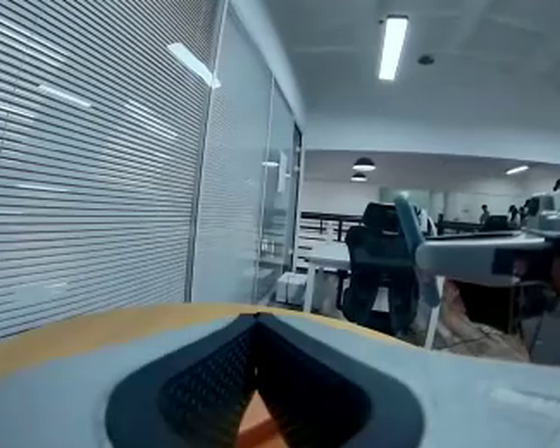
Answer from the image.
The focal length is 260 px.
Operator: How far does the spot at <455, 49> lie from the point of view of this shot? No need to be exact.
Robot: 3.1 m
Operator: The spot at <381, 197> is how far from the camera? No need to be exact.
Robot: 5.7 m
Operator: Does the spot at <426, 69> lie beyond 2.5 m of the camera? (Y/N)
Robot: Y
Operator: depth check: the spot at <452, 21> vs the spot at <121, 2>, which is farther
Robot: the spot at <452, 21>
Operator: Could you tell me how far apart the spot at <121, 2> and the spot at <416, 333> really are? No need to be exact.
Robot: 3.2 m
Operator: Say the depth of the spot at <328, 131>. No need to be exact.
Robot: 4.4 m
